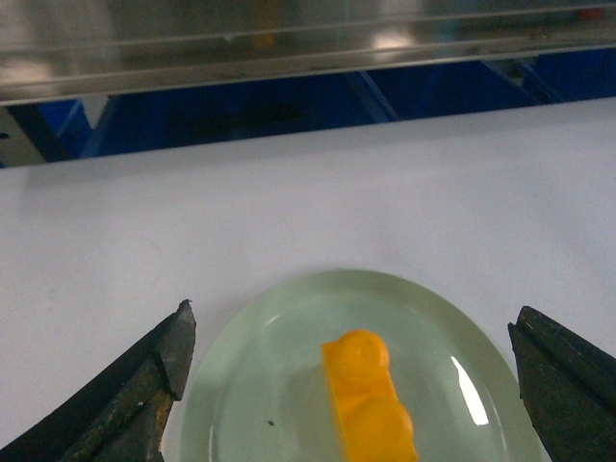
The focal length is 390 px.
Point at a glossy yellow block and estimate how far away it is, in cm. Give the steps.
Location: (372, 423)
Edges: (331, 407), (395, 393)
Size in pixels = √((395 − 331)² + (407 − 393)²) = 66 px
Actual size ≈ 3.0 cm
Distance = focal length × actual size / size in pixels = 390 × 3.0 / 66 = 17.7 cm
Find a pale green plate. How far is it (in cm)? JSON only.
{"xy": [257, 408], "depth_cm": 21.4}
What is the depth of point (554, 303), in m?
0.265
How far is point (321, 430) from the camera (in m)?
0.208
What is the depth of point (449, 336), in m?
0.237
